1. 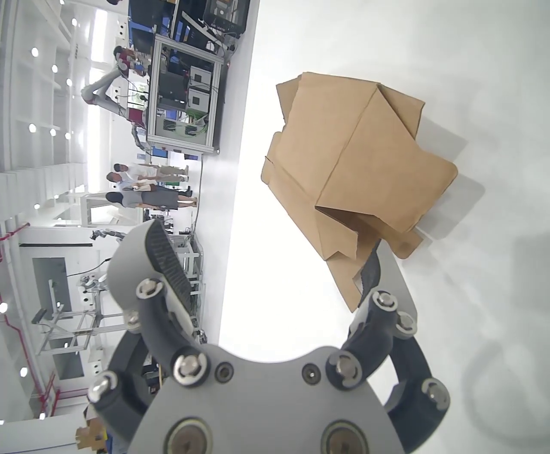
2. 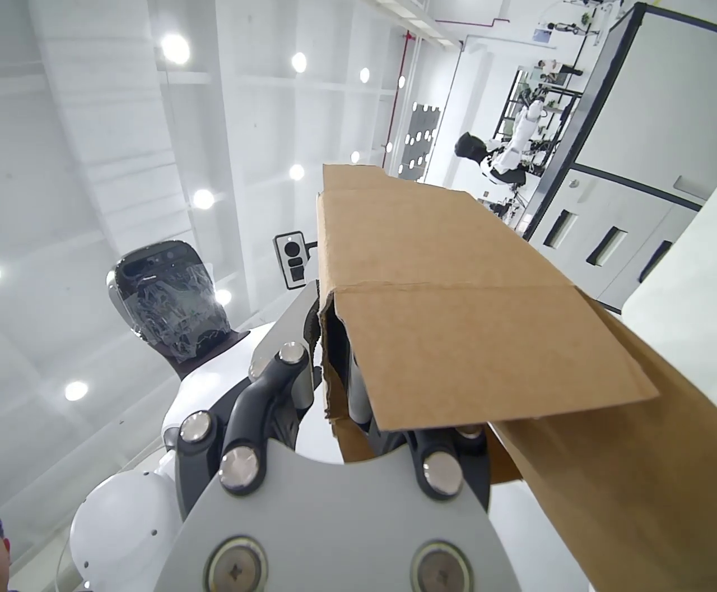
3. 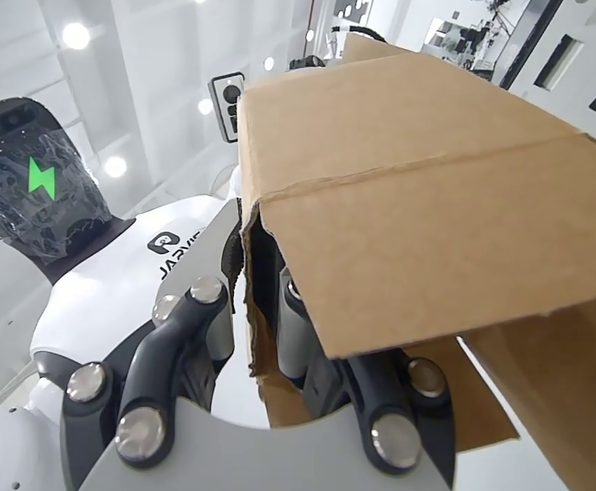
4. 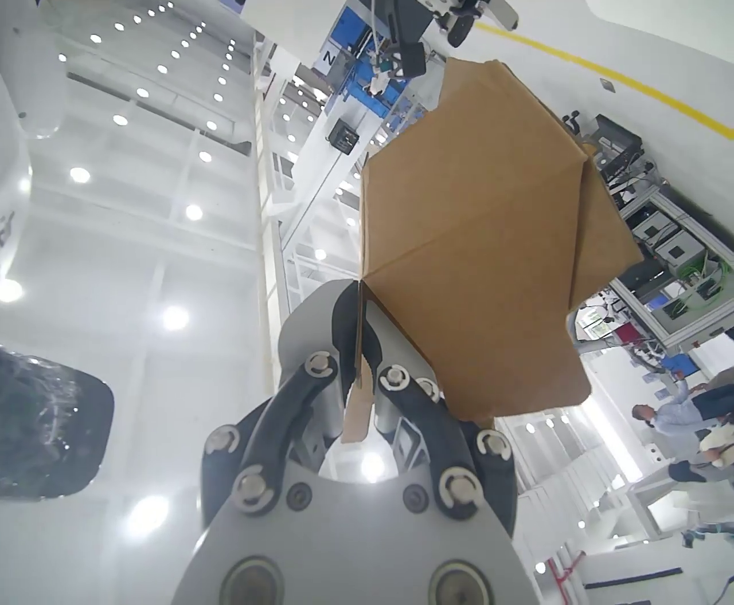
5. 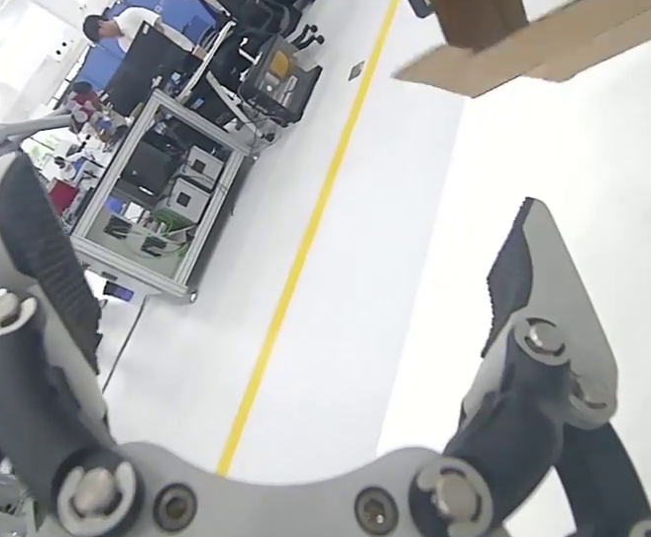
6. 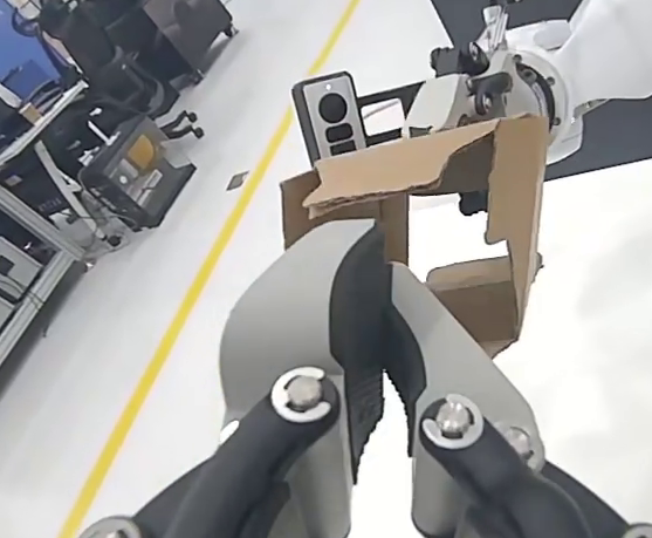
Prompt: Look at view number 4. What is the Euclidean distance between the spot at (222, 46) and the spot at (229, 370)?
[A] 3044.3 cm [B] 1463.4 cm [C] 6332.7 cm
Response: [B]

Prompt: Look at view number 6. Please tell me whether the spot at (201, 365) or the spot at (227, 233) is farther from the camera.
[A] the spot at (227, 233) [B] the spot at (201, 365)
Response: [A]

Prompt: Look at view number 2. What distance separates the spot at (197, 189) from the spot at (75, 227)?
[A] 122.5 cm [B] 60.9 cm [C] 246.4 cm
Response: [A]

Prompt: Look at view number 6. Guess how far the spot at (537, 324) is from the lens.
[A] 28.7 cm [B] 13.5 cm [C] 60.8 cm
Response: [C]

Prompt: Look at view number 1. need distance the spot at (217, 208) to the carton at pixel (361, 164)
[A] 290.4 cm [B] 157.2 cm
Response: [A]

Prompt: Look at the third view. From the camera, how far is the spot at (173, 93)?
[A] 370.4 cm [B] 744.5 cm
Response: [A]

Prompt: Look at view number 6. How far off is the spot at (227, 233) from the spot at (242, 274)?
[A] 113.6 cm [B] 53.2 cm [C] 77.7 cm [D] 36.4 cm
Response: [D]

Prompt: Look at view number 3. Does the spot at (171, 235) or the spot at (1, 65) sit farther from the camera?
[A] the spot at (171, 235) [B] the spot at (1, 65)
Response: [B]

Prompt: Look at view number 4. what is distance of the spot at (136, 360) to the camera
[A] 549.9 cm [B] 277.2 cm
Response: [A]

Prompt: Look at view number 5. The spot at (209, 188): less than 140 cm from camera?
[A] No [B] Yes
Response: [A]

